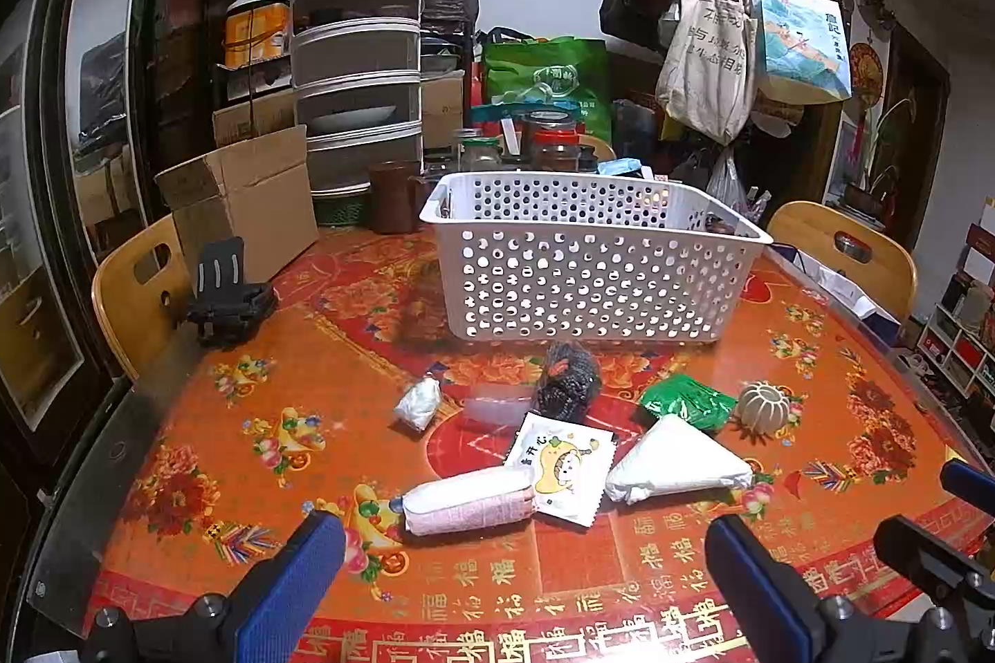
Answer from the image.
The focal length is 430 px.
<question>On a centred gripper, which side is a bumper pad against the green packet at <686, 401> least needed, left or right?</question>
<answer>Left.</answer>
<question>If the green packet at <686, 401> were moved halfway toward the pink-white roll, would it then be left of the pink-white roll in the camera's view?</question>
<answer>No.</answer>
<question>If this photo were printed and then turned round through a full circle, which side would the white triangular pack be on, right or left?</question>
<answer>Right.</answer>
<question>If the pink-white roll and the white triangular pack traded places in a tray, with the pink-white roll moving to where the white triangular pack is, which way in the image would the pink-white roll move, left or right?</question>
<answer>Right.</answer>
